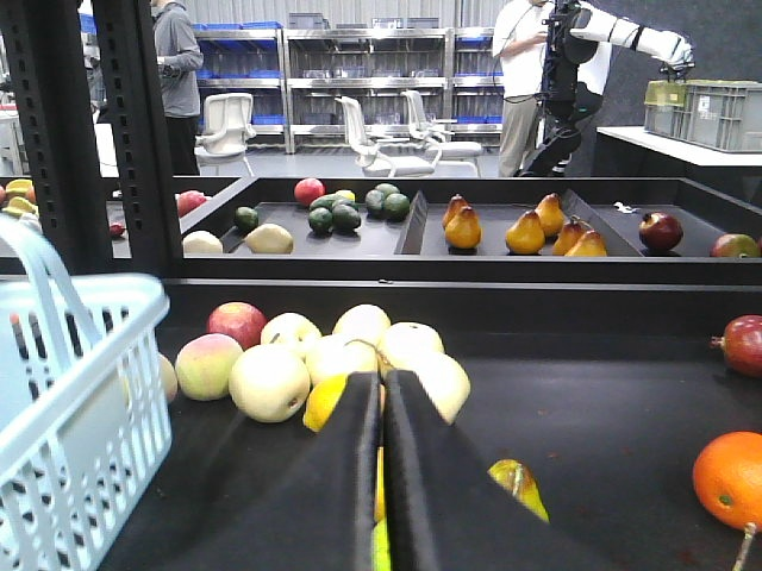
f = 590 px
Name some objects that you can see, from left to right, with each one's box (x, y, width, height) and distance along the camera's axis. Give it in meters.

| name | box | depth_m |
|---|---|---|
| white plastic basket | [0, 214, 171, 357] | 0.390 |
| red apple | [177, 190, 31, 27] | 1.420 |
| red apple | [207, 302, 61, 48] | 0.755 |
| red apple | [294, 177, 32, 30] | 1.559 |
| yellow pear | [442, 194, 28, 34] | 1.275 |
| yellow pear | [445, 206, 37, 43] | 1.197 |
| yellow pear | [505, 211, 40, 44] | 1.170 |
| yellow pear | [535, 193, 31, 45] | 1.272 |
| yellow pear | [552, 217, 36, 39] | 1.081 |
| yellow pear | [564, 230, 43, 27] | 1.020 |
| red apple | [639, 212, 44, 40] | 1.159 |
| gray plastic crate | [645, 81, 117, 72] | 2.091 |
| orange fruit | [693, 432, 69, 97] | 0.474 |

